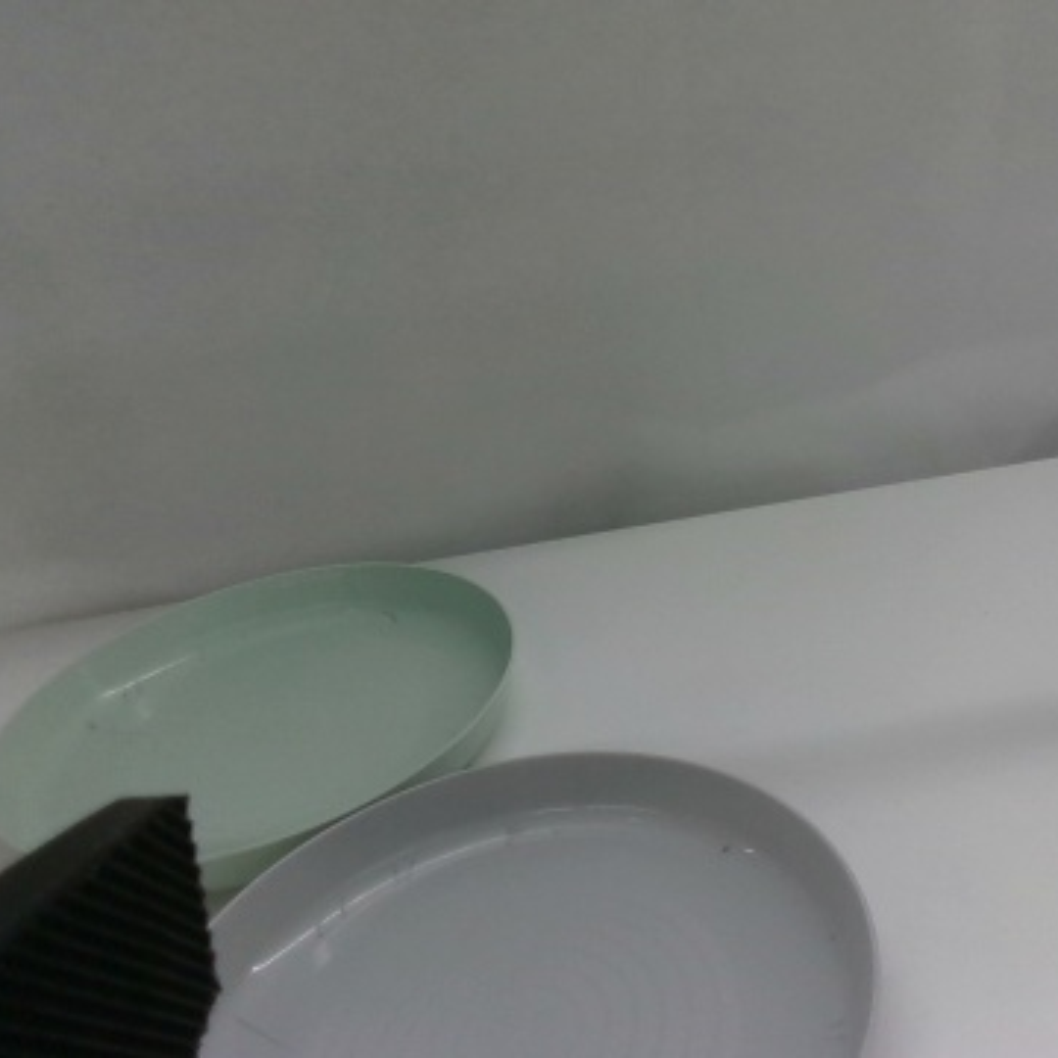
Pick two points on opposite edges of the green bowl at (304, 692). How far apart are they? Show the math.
True span ≈ 18.7 cm
Edge pixels: (16, 847), (488, 596)
Span in pixels = √((488 - 16)² + (847 - 596)²) = 535 px
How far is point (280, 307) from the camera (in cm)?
56.2
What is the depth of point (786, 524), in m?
0.592
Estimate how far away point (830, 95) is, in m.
0.562
